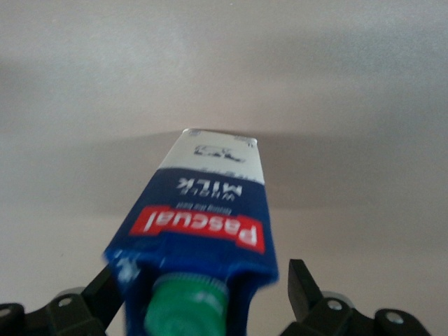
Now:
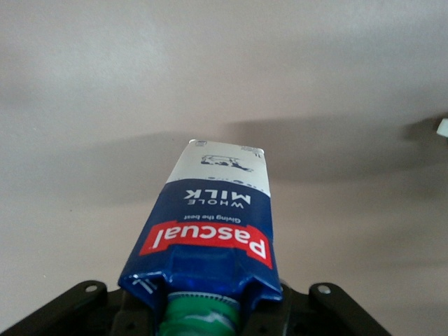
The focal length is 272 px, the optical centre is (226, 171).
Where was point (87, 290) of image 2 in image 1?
on the gripper
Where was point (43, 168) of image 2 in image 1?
[32, 206]
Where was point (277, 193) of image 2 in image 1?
[316, 253]
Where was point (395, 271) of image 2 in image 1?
out of view
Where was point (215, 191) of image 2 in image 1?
moved
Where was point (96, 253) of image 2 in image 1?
hidden
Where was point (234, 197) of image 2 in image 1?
moved
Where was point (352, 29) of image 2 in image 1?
[439, 69]
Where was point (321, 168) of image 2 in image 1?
[373, 228]
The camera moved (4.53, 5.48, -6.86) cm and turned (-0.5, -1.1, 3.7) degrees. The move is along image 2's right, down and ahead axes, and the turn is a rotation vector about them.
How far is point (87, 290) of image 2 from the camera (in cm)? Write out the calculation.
Same point in image 1: it moves with the camera, so can't triangulate
Depth by eye ~ 10.9 cm
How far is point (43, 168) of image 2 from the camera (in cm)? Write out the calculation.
Same point in image 1: (32, 206)
Lens distortion: small
With the camera's turn undone = (32, 206) rotated by (0.5, 1.1, -3.7) degrees = (43, 215)
Disparity in y = 215 - 168 = 47 px
Pixels from centre = 215 - 171 = 44 px
Depth = (focal length * move down - pixels from centre * move ahead) / disparity = (272 * 5.48 - 44 * (-6.86)) / 47 = (1490.56 - (-301.84)) / 47 = 1792.4 / 47 = 38.1 cm
